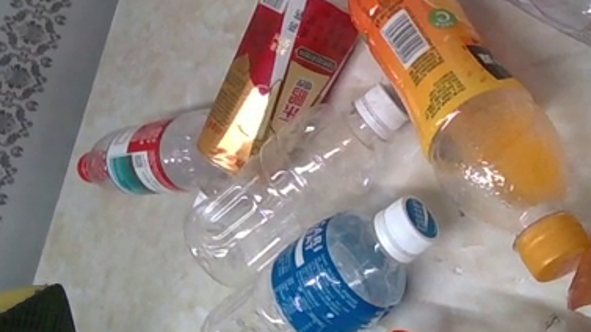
If the photo were rotated a quarter turn counterclockwise, would the orange-labelled juice bottle located at 489,140 end up nearer the bottom or top? Top.
To separate the orange-labelled juice bottle located at 489,140 from the gripper, is it good advice to move the orange-labelled juice bottle located at 489,140 toward the camera image's right? Yes.
